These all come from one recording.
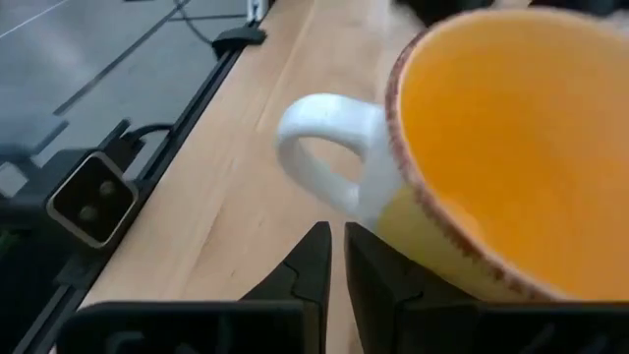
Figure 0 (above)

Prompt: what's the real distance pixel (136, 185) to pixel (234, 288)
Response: 112 mm

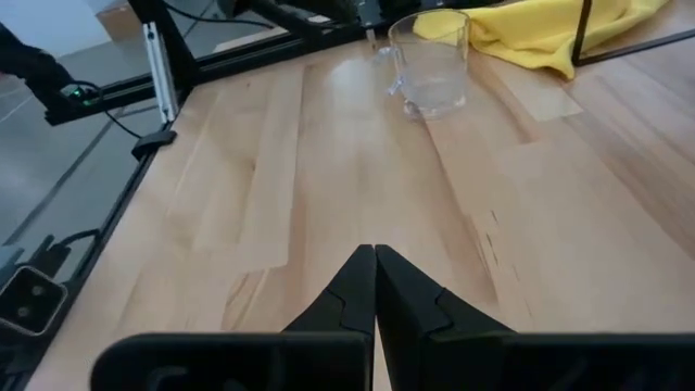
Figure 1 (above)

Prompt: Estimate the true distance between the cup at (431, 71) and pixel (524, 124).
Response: 99 mm

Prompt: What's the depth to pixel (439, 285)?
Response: 78 mm

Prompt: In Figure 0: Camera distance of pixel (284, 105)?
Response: 271 mm

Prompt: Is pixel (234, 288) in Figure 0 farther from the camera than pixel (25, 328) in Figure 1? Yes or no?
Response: no

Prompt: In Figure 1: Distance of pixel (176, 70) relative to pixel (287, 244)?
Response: 416 mm

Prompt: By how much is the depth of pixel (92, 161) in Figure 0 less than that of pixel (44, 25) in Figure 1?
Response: 3406 mm

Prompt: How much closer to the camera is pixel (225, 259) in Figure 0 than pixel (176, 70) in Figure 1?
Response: 367 mm

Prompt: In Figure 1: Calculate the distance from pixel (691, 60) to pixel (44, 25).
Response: 4981 mm

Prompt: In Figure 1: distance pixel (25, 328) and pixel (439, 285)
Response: 323 mm

